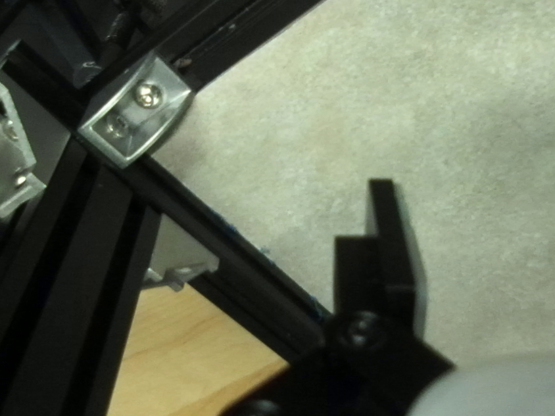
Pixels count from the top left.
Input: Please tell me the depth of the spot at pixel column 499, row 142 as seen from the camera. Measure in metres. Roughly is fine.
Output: 0.24 metres
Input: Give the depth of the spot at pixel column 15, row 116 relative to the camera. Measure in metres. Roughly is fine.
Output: 0.20 metres
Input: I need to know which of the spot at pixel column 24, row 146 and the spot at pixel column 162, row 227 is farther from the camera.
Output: the spot at pixel column 162, row 227
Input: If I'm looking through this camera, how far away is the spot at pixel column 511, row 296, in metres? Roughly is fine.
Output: 0.29 metres
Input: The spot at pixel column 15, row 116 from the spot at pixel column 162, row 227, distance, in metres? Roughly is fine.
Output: 0.06 metres
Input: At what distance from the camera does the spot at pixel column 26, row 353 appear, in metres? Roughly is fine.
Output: 0.17 metres
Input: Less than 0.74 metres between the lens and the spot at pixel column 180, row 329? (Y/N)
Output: Y
